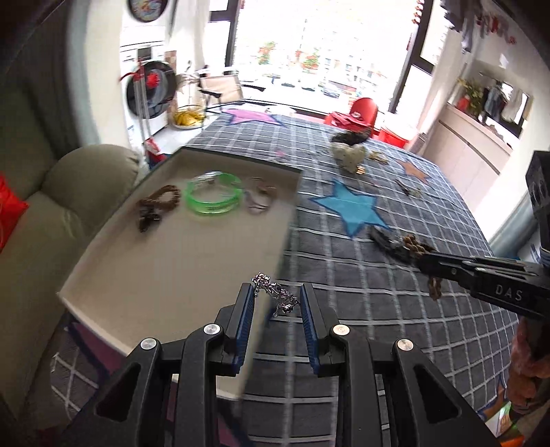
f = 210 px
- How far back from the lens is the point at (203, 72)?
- 125.3 centimeters
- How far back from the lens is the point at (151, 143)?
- 105.8 centimeters
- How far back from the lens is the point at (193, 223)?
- 24.7 centimeters
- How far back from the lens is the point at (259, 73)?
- 168.8 centimeters
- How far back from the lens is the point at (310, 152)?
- 42.6 centimeters
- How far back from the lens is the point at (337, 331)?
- 7.4 centimeters
